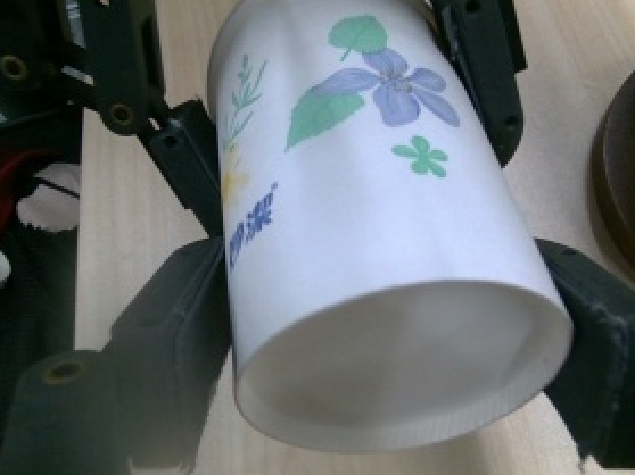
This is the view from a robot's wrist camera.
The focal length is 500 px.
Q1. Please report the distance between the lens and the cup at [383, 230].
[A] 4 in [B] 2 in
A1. B

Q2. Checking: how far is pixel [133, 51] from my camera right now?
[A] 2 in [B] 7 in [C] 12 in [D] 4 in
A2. D

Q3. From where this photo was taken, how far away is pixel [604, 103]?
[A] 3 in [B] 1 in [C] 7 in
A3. C

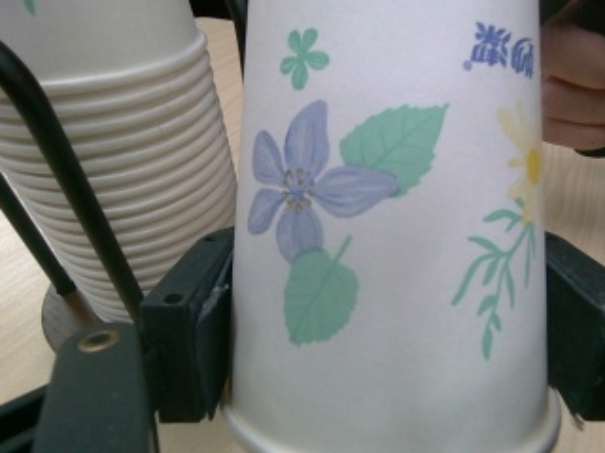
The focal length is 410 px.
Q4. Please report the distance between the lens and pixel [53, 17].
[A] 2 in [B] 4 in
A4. B

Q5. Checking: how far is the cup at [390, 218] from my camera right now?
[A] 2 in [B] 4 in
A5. A

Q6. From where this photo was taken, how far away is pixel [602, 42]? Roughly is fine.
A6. 5 in

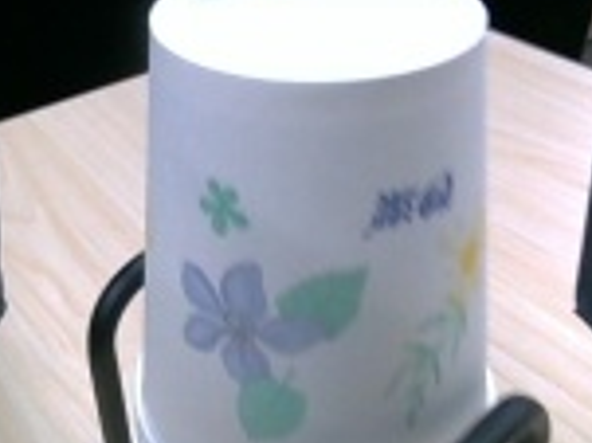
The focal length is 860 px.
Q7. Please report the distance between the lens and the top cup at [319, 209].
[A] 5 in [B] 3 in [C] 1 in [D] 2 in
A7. A

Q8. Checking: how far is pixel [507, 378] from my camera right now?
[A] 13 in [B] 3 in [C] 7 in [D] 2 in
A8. A

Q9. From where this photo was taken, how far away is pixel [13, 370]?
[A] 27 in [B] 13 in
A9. B

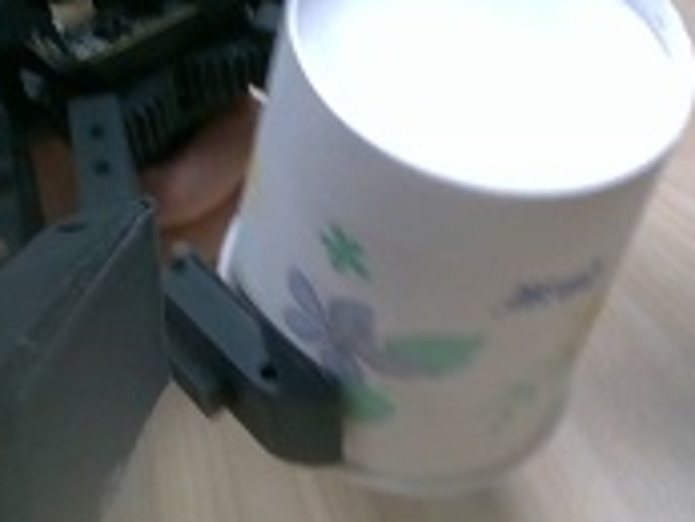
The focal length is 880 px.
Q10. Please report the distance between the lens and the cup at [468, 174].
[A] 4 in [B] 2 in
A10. A

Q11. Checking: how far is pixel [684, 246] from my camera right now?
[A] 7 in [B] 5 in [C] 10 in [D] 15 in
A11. C

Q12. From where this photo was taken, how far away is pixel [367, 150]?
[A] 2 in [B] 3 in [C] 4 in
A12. C

